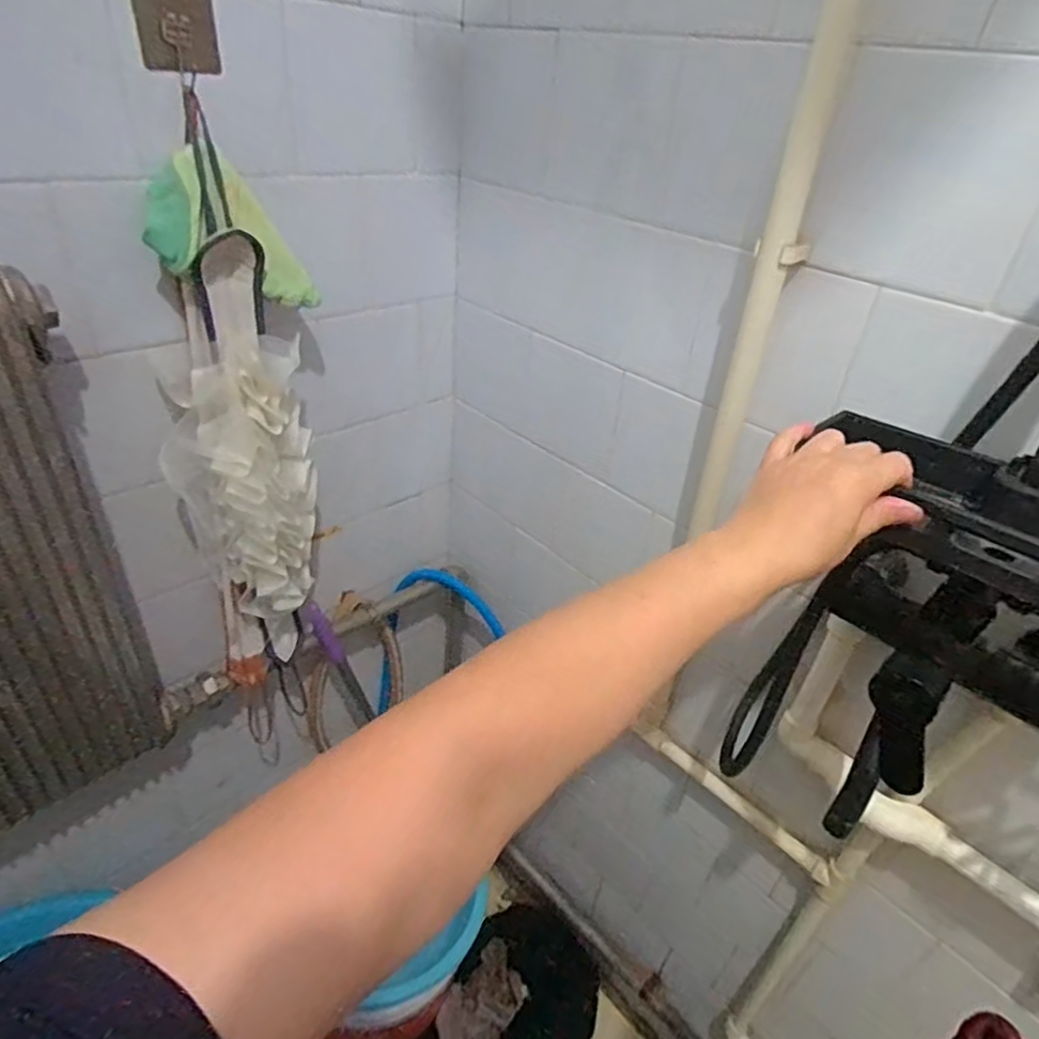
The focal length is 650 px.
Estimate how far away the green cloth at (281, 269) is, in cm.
61.1
